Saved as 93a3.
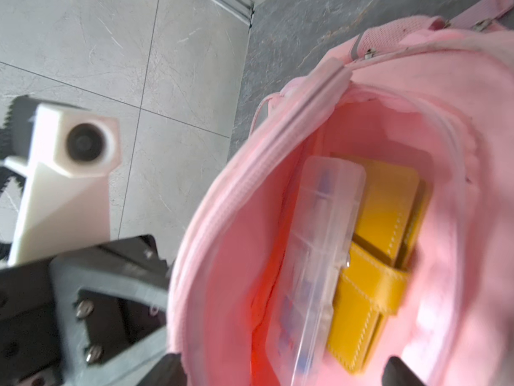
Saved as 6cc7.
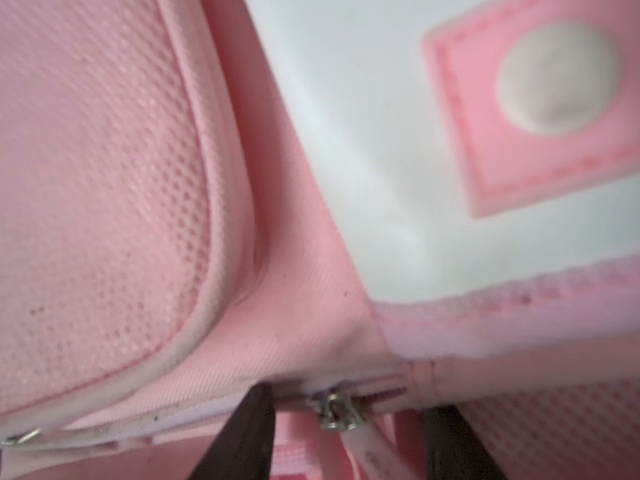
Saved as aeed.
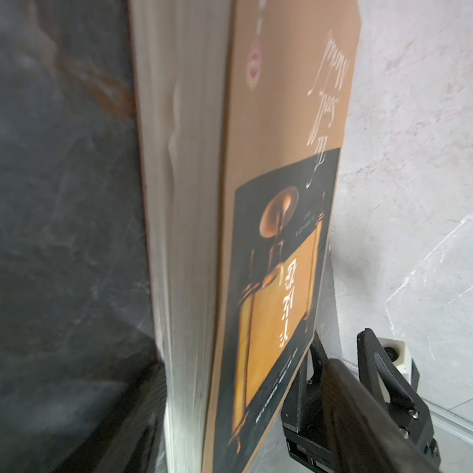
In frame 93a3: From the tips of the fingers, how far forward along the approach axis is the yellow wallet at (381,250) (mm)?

51 mm

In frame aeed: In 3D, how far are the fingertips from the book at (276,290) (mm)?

40 mm

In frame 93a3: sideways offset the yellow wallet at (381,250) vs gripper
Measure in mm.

right by 49 mm

